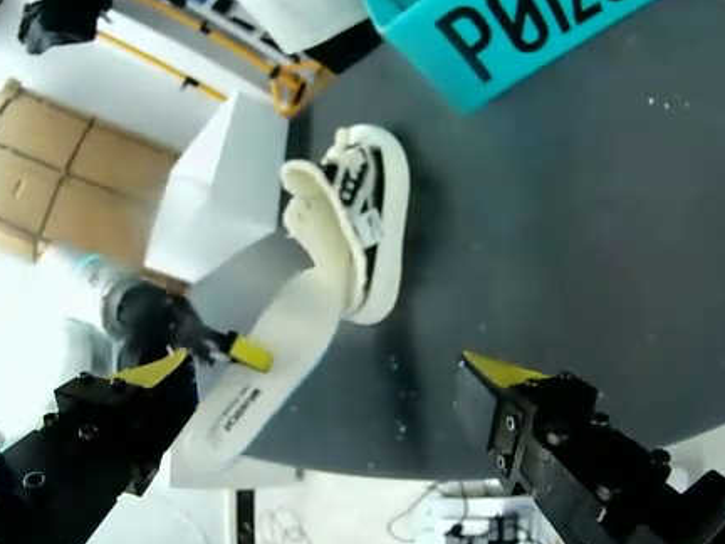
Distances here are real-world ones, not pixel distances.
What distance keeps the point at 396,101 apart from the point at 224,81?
203.6cm

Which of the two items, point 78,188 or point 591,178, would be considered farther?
point 78,188

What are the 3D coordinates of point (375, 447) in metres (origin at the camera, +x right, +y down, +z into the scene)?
(0.017, 0.189, 0.350)

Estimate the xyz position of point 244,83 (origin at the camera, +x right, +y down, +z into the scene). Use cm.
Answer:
(-76.6, -123.9, 200.5)

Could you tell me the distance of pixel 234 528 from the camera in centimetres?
140.6

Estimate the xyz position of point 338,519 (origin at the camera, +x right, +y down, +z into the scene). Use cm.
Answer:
(-6.7, 100.7, 118.1)

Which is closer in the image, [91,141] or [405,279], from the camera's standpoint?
[405,279]

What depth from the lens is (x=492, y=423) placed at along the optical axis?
3.30 inches

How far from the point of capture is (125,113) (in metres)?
1.52

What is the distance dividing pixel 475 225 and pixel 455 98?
0.510 feet

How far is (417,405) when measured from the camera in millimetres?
334

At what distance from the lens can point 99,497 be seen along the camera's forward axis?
0.157 feet

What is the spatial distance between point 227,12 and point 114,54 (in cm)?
82.6

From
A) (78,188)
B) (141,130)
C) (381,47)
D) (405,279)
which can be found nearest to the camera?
(405,279)

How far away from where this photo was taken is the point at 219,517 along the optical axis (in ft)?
4.53

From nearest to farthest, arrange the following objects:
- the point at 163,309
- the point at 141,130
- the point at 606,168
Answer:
the point at 606,168
the point at 163,309
the point at 141,130

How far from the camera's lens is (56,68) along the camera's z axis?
3.950 ft

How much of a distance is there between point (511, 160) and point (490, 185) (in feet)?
0.12

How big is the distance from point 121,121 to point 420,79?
1.83 m

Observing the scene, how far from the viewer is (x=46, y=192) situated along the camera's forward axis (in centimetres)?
106.6

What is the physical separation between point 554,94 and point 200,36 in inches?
91.08

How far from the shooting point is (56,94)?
47.29 inches
